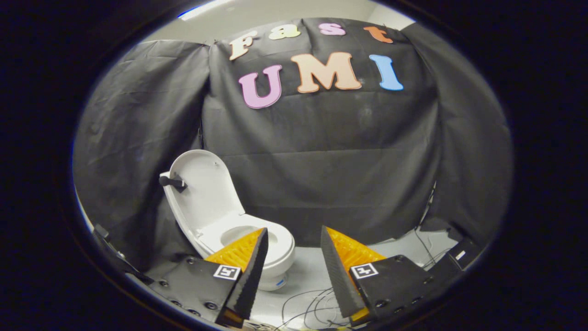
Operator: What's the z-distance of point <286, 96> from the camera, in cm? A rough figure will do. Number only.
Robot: 74
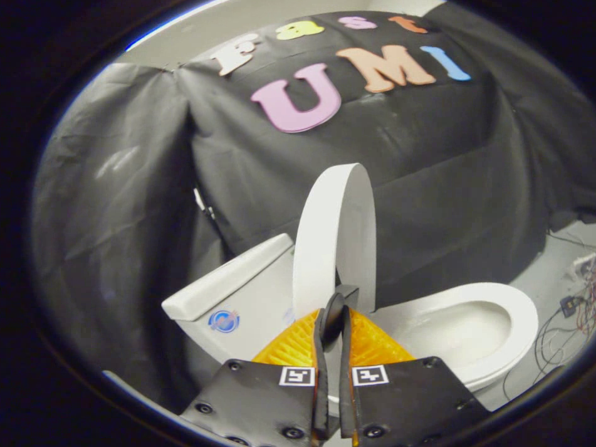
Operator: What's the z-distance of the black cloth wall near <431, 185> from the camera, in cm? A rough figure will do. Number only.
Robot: 60
